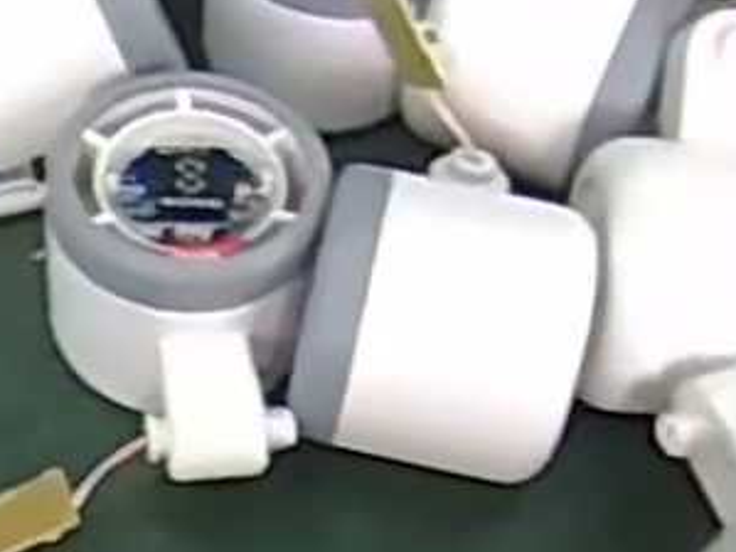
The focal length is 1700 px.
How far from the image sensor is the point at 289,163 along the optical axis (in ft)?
1.19

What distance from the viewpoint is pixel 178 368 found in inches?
13.48

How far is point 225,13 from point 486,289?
0.12 metres

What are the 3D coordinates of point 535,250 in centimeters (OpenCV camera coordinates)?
(3.3, -0.5, 35.2)

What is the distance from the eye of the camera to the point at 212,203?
35.4cm

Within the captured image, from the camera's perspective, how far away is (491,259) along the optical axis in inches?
13.73

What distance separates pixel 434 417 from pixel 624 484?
48 mm

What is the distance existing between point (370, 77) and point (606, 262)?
92 millimetres

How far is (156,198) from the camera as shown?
352 mm

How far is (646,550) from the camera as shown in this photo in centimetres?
36.0

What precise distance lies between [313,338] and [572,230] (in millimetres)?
57

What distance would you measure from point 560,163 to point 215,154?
82 millimetres

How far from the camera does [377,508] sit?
0.36 metres

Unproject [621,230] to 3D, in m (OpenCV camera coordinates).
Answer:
(0.051, -0.009, 0.360)

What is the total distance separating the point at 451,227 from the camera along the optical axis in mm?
348

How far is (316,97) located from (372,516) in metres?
0.11

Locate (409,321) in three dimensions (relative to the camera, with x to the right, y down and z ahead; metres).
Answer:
(0.008, 0.009, 0.341)

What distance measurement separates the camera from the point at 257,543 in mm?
359
